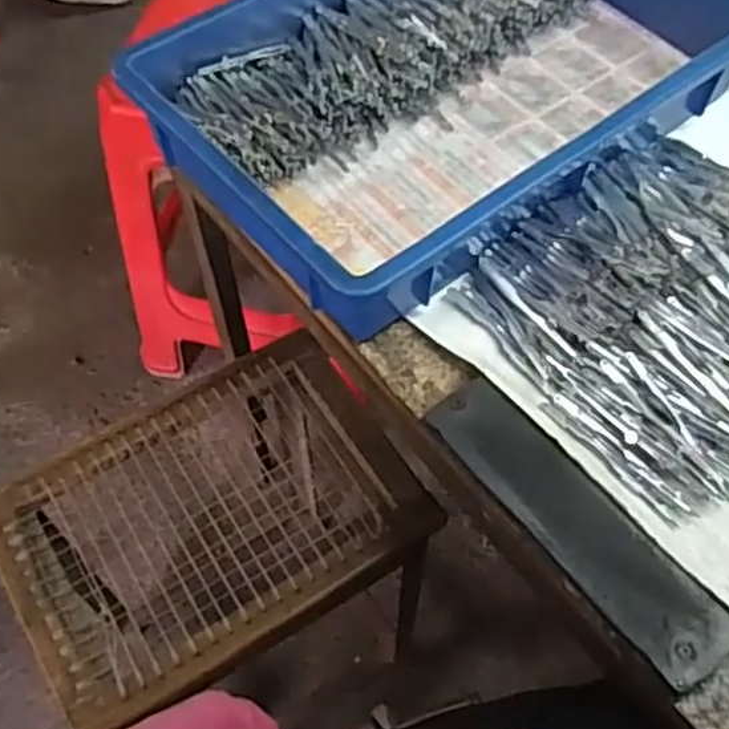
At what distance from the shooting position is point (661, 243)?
57.1 centimetres

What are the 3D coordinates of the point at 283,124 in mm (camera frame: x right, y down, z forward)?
(-61, -178, 626)

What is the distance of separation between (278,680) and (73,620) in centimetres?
52.1

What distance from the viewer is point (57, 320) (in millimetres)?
1453

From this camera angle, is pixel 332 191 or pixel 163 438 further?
pixel 163 438

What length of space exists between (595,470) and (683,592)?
0.085 metres

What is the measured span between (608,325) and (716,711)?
24.0 cm

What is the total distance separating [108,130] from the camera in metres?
1.007

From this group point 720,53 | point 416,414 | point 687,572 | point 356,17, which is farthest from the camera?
point 356,17

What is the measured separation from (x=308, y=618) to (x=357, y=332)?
24.6 cm

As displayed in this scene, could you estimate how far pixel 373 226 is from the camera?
61.4 cm

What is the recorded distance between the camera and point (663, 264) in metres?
0.560

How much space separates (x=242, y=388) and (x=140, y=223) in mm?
430

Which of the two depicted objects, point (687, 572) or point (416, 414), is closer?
point (687, 572)

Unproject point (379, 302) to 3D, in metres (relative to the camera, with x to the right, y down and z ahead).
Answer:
(0.010, -0.040, 0.554)

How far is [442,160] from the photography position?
655mm

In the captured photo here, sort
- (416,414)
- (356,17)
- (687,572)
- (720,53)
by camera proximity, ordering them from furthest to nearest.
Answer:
(356,17) → (720,53) → (416,414) → (687,572)

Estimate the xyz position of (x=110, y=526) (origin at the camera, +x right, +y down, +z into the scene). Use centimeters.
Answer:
(-21.8, 14.1, 68.4)

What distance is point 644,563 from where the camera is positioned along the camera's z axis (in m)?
0.460

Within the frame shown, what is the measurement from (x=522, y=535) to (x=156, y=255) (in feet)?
2.631

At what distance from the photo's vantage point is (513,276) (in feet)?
1.869

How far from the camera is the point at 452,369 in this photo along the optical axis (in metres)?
0.543
